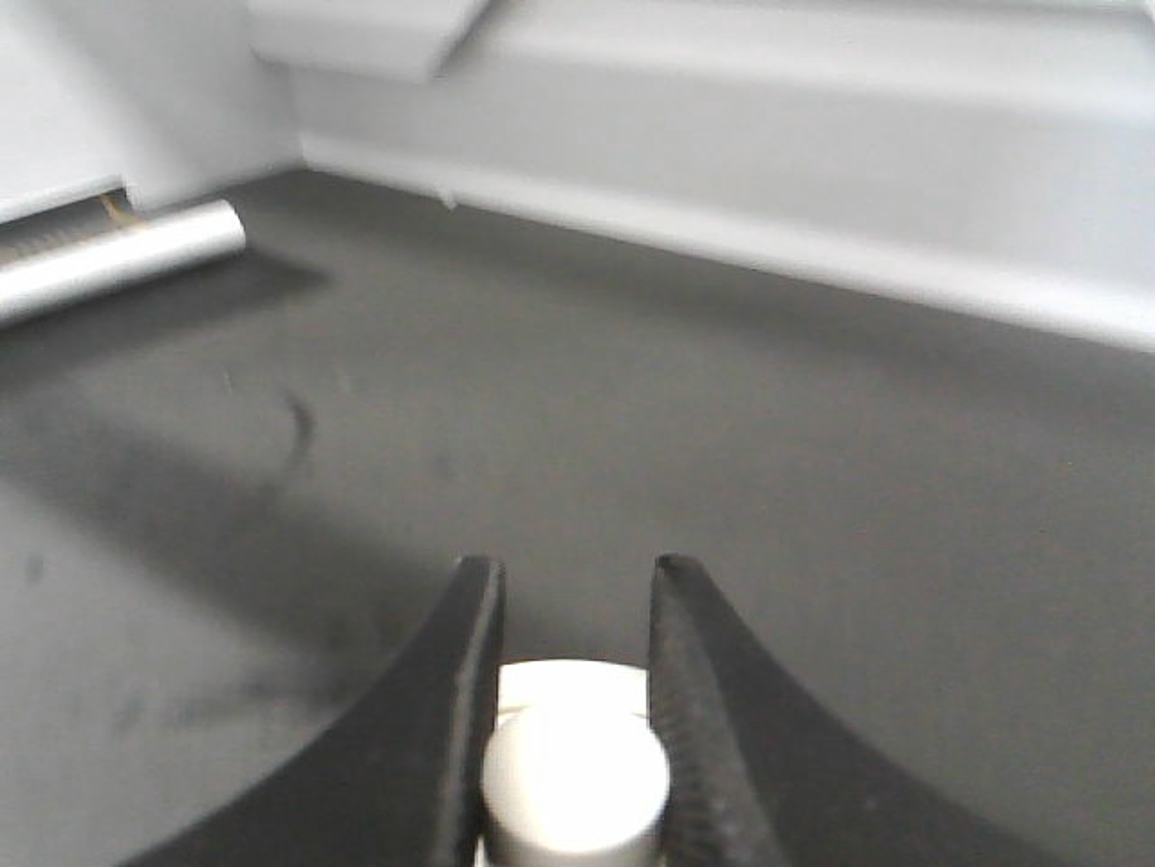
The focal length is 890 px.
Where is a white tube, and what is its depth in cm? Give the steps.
Pixel: (194, 235)
Opposite edges: (109, 234), (124, 284)
Size in pixels = sqrt((124 - 109)**2 + (284 - 234)**2) = 52 px
Real size ~ 4.4 cm
Distance from the camera = focal length * real size / size in pixels = 890 * 4.4 / 52 = 75.3 cm
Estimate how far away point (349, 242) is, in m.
0.862
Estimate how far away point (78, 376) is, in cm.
62.7
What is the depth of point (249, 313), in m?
0.720
